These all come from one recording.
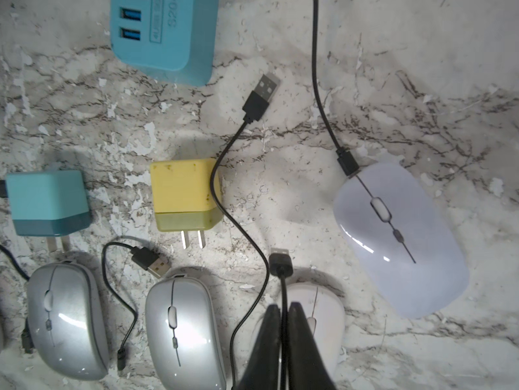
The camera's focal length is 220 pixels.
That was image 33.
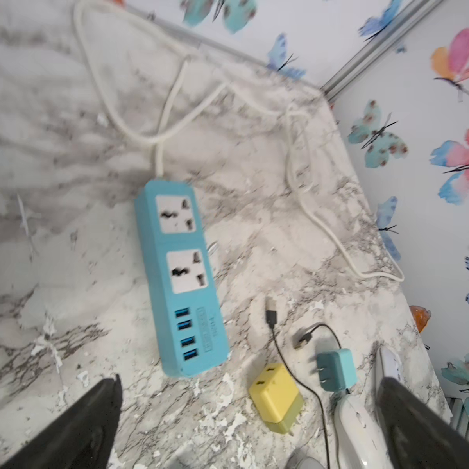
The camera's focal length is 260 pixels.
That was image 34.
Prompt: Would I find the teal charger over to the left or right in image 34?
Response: right

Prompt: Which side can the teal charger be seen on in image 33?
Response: left

